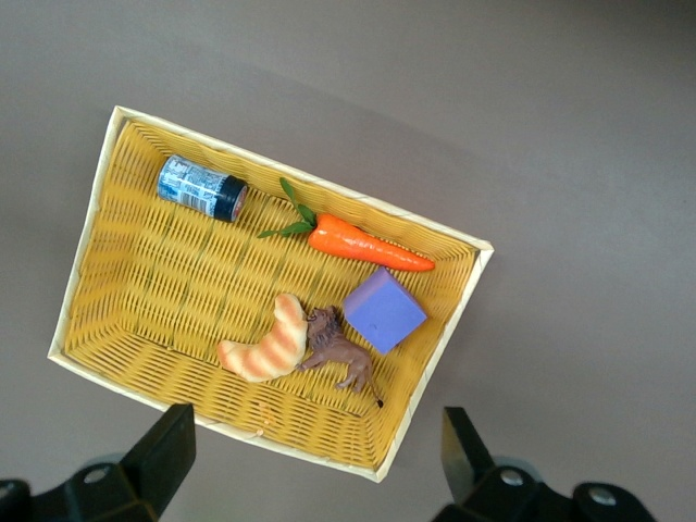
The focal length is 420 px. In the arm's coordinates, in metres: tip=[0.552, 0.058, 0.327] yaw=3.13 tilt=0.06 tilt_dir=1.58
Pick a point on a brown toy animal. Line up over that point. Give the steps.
Brown toy animal: at (330, 345)
Spot straight below the gripper: (338, 263)
Error right in the image: about -0.010 m
Error up in the image: about -0.089 m
Image right, in the arm's axes = (cos(yaw), sin(yaw)) = (cos(3.13), sin(3.13)) = (-1.000, 0.012)
Image up, in the arm's axes = (-sin(yaw), cos(yaw)) = (-0.012, -1.000)
Move = error right * image right + error up * image up = -0.010 * (-1.000, 0.012) + (-0.089) * (-0.012, -1.000) = (0.011, 0.089) m
New position = tip + move = (0.552, 0.058) + (0.011, 0.089) = (0.563, 0.147) m
Length of the move = sqrt(0.011^2 + 0.089^2) = 0.090 m
Lined up before the move (within 0.02 m)? 0.090 >= 0.02, so no
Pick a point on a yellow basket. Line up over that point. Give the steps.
Yellow basket: at (168, 282)
Spot straight below the gripper: (338, 263)
Error right in the image: about -0.199 m
Error up in the image: about -0.020 m
Image right, in the arm's axes = (cos(yaw), sin(yaw)) = (cos(3.13), sin(3.13)) = (-1.000, 0.012)
Image up, in the arm's axes = (-sin(yaw), cos(yaw)) = (-0.012, -1.000)
Move = error right * image right + error up * image up = -0.199 * (-1.000, 0.012) + (-0.020) * (-0.012, -1.000) = (0.199, 0.018) m
New position = tip + move = (0.552, 0.058) + (0.199, 0.018) = (0.751, 0.076) m
Length of the move = sqrt(0.199^2 + 0.018^2) = 0.200 m
Lined up before the move (within 0.02 m)? 0.200 >= 0.02, so no
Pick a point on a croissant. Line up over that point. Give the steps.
Croissant: at (269, 359)
Spot straight below the gripper: (338, 263)
Error right in the image: about -0.078 m
Error up in the image: about -0.102 m
Image right, in the arm's axes = (cos(yaw), sin(yaw)) = (cos(3.13), sin(3.13)) = (-1.000, 0.012)
Image up, in the arm's axes = (-sin(yaw), cos(yaw)) = (-0.012, -1.000)
Move = error right * image right + error up * image up = -0.078 * (-1.000, 0.012) + (-0.102) * (-0.012, -1.000) = (0.079, 0.101) m
New position = tip + move = (0.552, 0.058) + (0.079, 0.101) = (0.631, 0.159) m
Length of the move = sqrt(0.079^2 + 0.101^2) = 0.128 m
Lined up before the move (within 0.02 m)? 0.128 >= 0.02, so no
